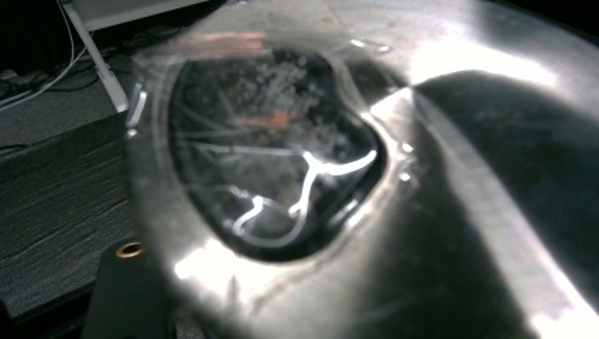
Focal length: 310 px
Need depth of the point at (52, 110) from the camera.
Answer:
2.44 m
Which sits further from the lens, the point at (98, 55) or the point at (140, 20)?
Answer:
the point at (140, 20)
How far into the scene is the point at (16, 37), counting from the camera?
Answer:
2.48 m
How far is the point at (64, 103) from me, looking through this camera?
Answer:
2.50 m
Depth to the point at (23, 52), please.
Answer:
2.57 m
